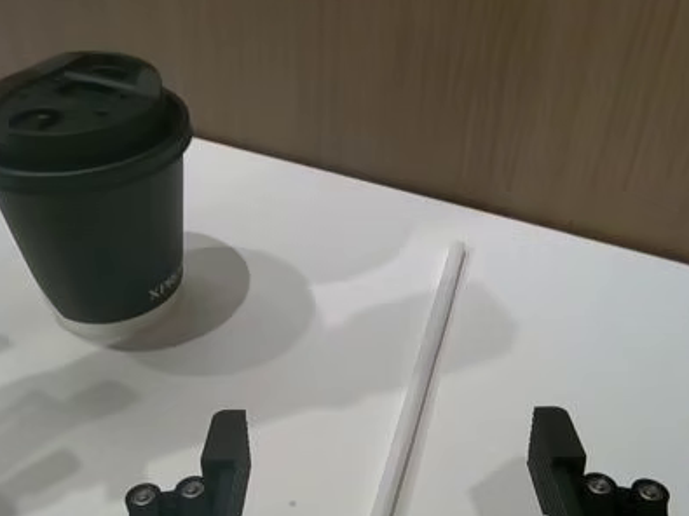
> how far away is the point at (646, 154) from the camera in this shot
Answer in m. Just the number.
0.357
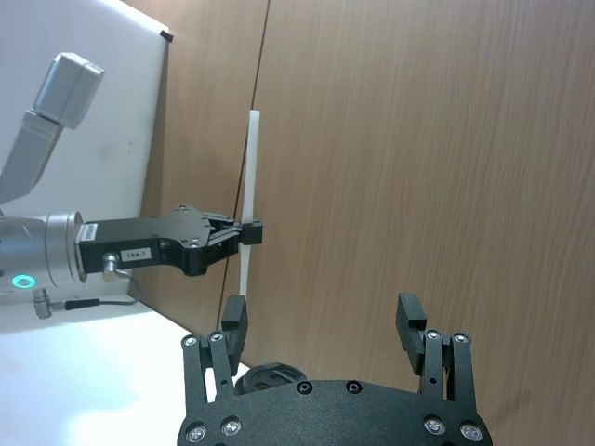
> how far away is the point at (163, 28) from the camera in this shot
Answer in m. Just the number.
0.866
